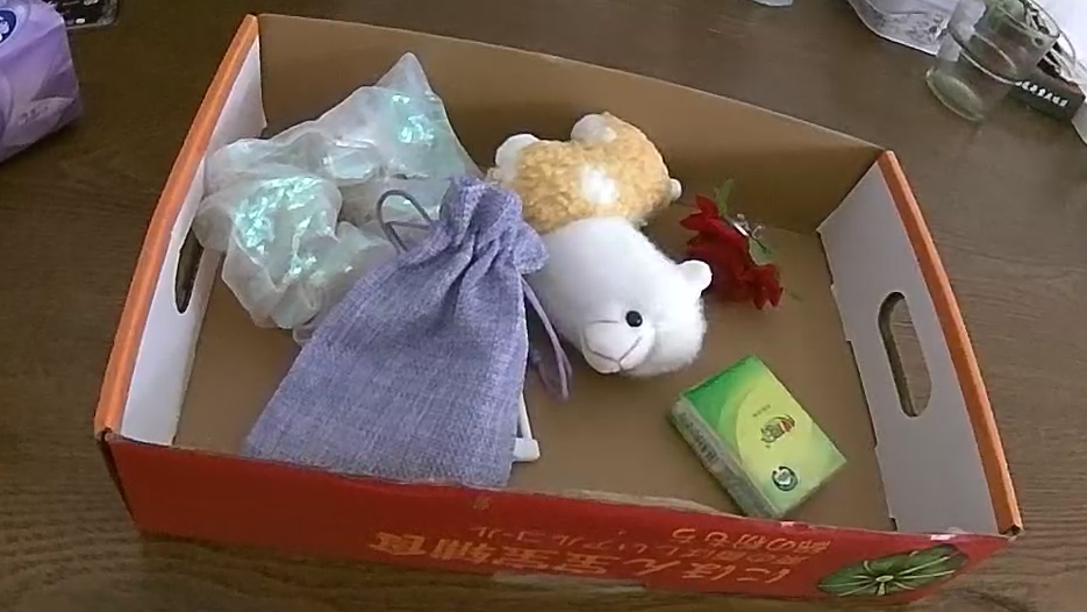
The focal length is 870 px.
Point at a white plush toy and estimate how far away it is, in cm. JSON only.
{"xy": [609, 289], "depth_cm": 34.6}
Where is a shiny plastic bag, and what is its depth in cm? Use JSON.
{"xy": [286, 210], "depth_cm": 30.9}
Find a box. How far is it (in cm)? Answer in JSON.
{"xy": [867, 341], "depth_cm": 41.5}
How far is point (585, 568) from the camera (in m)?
0.310
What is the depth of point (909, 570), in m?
0.318
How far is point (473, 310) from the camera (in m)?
0.314
